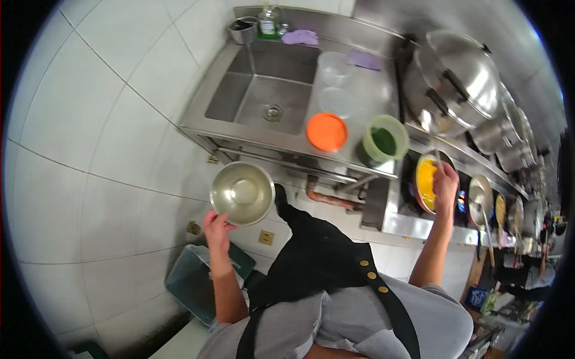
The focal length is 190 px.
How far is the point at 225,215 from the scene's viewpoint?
0.461 metres

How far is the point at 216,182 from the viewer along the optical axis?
46.6cm

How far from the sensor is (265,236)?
1342mm

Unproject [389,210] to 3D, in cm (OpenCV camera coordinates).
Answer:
(41.2, 14.5, 66.8)

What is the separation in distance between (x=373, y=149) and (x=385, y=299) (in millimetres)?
421

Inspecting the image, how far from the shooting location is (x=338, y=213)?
1.370 m

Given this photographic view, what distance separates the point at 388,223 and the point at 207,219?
0.663m

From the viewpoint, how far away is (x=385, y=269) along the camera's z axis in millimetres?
1219

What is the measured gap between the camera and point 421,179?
0.609 meters

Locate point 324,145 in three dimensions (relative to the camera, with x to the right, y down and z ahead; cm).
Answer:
(13.0, -10.7, 65.4)

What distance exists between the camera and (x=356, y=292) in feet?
0.718

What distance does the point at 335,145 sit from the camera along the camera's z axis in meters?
0.654

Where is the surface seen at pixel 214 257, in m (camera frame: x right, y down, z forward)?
(-0.178, 0.200, 0.389)

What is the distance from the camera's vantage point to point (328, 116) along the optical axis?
0.646 m

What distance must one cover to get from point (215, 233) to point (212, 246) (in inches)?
1.41
